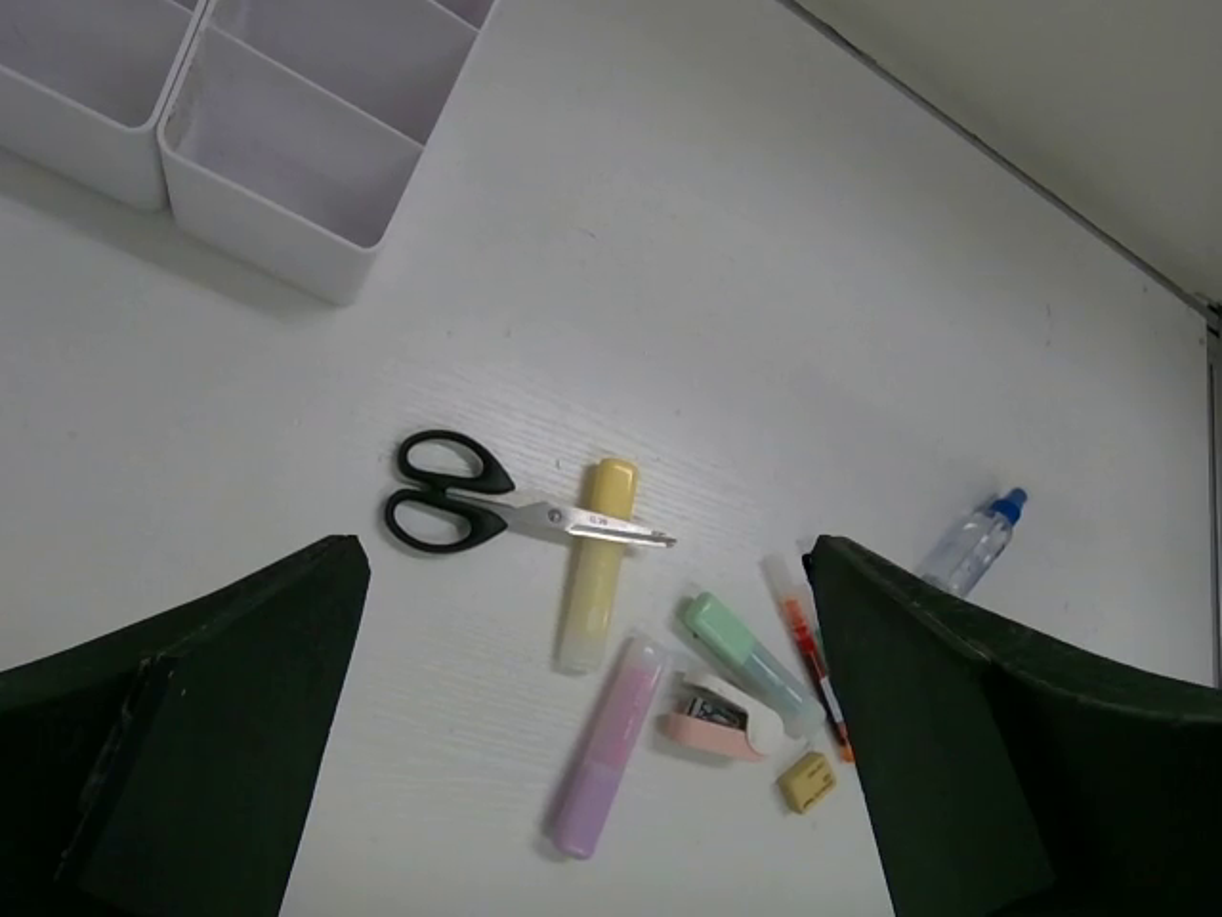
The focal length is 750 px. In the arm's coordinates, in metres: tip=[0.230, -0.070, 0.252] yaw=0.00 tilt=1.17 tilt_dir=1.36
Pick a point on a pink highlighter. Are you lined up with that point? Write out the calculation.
Pink highlighter: at (579, 822)
Where the gripper would land, going straight down: (380, 606)
Error right in the image ≈ 0.104 m
Error up in the image ≈ -0.108 m
Image right, in the arm's axes = (cos(yaw), sin(yaw)) = (cos(0.00), sin(0.00)) = (1.000, 0.000)
Image up, in the arm's axes = (-sin(yaw), cos(yaw)) = (0.000, 1.000)
Move = error right × image right + error up × image up = 0.104 × (1.000, 0.000) + (-0.108) × (0.000, 1.000) = (0.104, -0.108) m
Goal = tip + move = (0.230, -0.070) + (0.104, -0.108) = (0.334, -0.178) m
Length of the move = √(0.104² + (-0.108)²) = 0.150 m
Lined up (within 0.02 m)? 0.150 ≥ 0.02, so no
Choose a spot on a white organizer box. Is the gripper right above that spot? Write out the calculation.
White organizer box: at (308, 104)
Where the gripper would land, going straight down: (380, 606)
Error right in the image ≈ -0.057 m
Error up in the image ≈ 0.203 m
Image right, in the arm's axes = (cos(yaw), sin(yaw)) = (cos(0.00), sin(0.00)) = (1.000, 0.000)
Image up, in the arm's axes = (-sin(yaw), cos(yaw)) = (0.000, 1.000)
Move = error right × image right + error up × image up = -0.057 × (1.000, 0.000) + 0.203 × (0.000, 1.000) = (-0.057, 0.203) m
Goal = tip + move = (0.230, -0.070) + (-0.057, 0.203) = (0.173, 0.133) m
Length of the move = √((-0.057)² + 0.203²) = 0.211 m
Lined up (within 0.02 m)? 0.211 ≥ 0.02, so no
